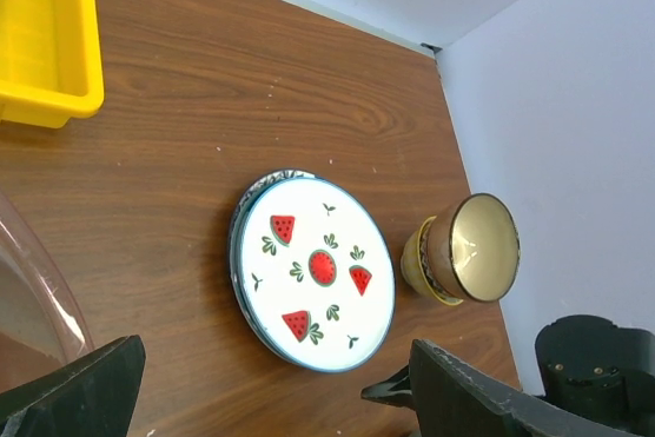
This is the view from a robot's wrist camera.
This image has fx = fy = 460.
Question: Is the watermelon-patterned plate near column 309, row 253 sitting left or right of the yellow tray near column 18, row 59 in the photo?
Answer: right

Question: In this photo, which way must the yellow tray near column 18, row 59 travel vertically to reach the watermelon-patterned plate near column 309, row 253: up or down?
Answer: down

